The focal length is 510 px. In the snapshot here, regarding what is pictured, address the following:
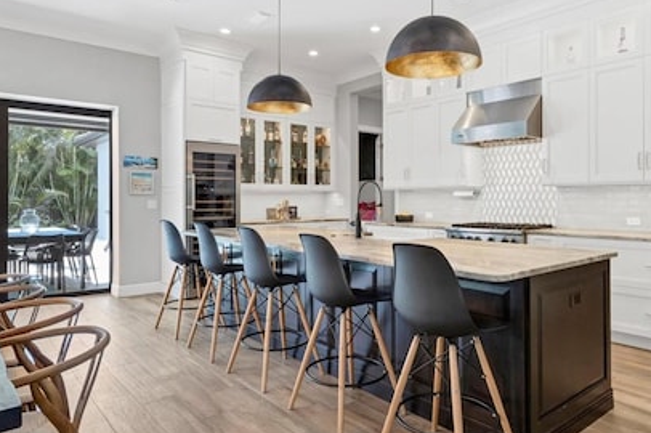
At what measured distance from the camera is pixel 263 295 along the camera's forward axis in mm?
4138

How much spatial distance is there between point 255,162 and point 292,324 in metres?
3.52

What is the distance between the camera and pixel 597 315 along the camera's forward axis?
102 inches

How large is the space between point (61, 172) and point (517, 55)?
5229mm

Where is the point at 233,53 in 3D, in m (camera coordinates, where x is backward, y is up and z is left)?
(-6.28, 2.00, 1.11)

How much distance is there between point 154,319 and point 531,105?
4.13 metres

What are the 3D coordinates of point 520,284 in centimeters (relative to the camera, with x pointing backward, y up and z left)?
(-214, -29, -85)

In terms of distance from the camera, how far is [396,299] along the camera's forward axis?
2206mm

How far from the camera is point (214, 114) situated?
6228 mm

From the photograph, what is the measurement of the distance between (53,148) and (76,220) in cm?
88

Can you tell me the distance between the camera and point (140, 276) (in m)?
6.31

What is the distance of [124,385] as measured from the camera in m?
3.27

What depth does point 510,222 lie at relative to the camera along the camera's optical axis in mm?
5197

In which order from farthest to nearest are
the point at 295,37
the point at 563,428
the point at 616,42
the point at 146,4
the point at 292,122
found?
1. the point at 292,122
2. the point at 295,37
3. the point at 146,4
4. the point at 616,42
5. the point at 563,428

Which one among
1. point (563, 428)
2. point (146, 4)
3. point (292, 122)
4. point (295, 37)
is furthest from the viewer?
point (292, 122)

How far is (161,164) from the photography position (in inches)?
254

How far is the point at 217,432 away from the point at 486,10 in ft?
14.9

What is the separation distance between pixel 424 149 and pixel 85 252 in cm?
428

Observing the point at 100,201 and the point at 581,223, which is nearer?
the point at 581,223

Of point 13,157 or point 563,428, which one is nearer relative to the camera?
point 563,428

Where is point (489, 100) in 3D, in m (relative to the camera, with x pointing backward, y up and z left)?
(-5.12, 1.20, -1.70)

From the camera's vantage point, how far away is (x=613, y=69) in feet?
13.5
